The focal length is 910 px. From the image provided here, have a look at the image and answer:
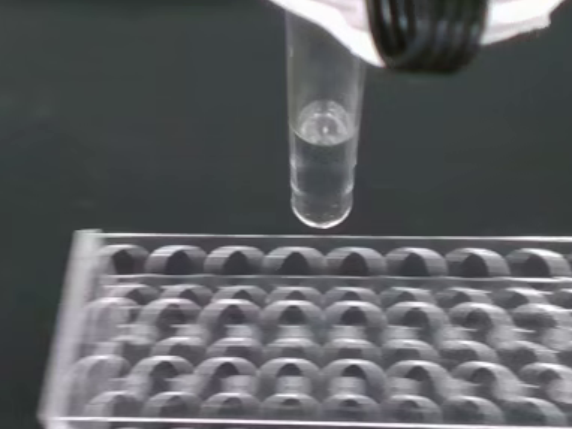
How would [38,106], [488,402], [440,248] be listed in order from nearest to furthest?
1. [488,402]
2. [440,248]
3. [38,106]

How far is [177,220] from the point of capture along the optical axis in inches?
18.97

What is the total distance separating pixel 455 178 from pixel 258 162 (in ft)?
0.35

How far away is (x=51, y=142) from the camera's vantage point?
0.51 metres

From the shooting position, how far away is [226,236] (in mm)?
461

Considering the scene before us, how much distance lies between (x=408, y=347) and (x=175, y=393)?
11.1 cm

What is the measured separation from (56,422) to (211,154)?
198mm

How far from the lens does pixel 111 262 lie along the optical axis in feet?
1.48

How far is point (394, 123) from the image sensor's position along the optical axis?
517 mm

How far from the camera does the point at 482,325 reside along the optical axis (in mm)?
445

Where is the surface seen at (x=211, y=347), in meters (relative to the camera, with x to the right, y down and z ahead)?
(-0.035, 0.064, 0.437)

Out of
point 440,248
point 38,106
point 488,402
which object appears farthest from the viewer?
point 38,106

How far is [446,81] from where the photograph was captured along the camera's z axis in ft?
1.75

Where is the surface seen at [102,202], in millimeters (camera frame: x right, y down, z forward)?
(-99, -6, 488)

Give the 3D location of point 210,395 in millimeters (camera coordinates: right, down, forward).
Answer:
(-35, 84, 424)

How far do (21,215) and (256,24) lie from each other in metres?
0.19

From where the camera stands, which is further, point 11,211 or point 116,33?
point 116,33

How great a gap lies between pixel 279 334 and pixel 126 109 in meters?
0.17

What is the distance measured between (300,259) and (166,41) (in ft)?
0.58

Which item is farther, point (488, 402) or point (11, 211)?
point (11, 211)

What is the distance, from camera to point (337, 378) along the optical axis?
1.408 ft

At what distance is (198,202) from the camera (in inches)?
19.22
